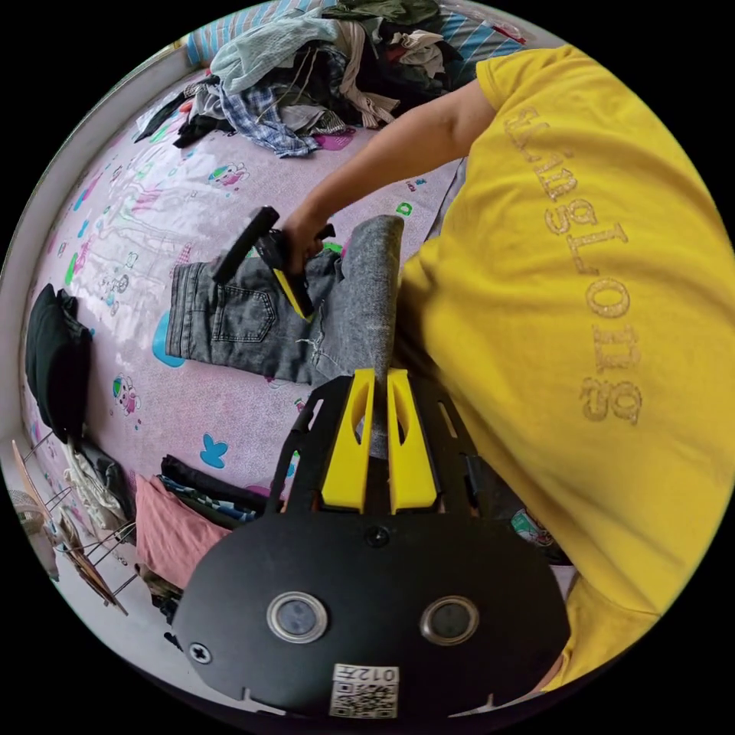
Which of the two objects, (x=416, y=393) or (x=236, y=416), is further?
(x=236, y=416)

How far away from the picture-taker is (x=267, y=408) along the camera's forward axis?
0.479 metres

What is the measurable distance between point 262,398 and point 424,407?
477mm

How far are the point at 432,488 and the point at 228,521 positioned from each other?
1.730 feet

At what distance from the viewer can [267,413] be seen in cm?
48.0

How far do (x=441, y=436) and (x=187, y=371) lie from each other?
1.958 ft

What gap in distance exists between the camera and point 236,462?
1.551ft

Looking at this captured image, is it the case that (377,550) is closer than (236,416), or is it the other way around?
(377,550)

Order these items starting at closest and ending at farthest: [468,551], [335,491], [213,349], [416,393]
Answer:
[468,551], [335,491], [416,393], [213,349]

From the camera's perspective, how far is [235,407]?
46.3 cm

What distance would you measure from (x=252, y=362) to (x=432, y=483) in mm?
467

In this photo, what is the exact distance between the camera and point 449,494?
61mm

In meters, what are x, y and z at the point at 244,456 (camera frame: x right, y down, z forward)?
(-0.329, 0.217, 0.478)

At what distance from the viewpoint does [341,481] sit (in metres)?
0.066

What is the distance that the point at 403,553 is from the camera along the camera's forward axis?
0.042m

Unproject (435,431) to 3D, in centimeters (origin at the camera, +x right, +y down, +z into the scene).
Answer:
(2.6, 2.4, 8.4)

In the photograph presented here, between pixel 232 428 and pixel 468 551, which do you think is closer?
pixel 468 551

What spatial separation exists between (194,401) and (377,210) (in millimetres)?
700

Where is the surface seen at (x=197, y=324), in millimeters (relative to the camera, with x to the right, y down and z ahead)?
(-383, -108, 377)

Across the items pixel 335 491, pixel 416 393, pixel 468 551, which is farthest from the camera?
pixel 416 393

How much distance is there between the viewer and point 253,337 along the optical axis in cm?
42.9

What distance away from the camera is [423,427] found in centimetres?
8.6

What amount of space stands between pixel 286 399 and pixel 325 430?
449mm
